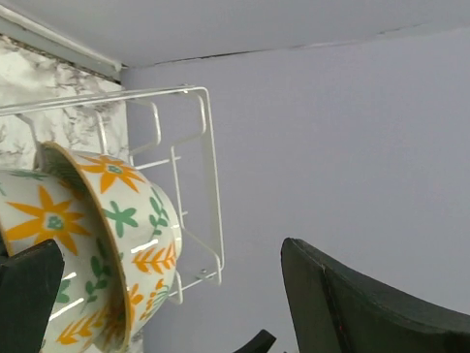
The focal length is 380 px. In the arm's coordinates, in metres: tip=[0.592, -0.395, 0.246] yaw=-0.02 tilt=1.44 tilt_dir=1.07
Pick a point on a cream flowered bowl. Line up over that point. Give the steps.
Cream flowered bowl: pixel (37, 208)
Going straight down, the gripper lands at: (110, 247)
Error right in the picture ≈ -0.008 m
Error up in the picture ≈ 0.017 m
Picture right, in the arm's axes = (cos(yaw), sin(yaw)) = (cos(-0.02), sin(-0.02)) = (1.000, -0.020)
Picture up, in the arm's axes = (-sin(yaw), cos(yaw)) = (0.020, 1.000)
Move = error right × picture right + error up × picture up = -0.008 × (1.000, -0.020) + 0.017 × (0.020, 1.000) = (-0.008, 0.017) m
New position = tip + move = (0.592, -0.395) + (-0.008, 0.017) = (0.584, -0.378) m
Distance to move = √((-0.008)² + 0.017²) = 0.019 m
Already lined up (within 0.02 m)? 0.019 < 0.02, so yes
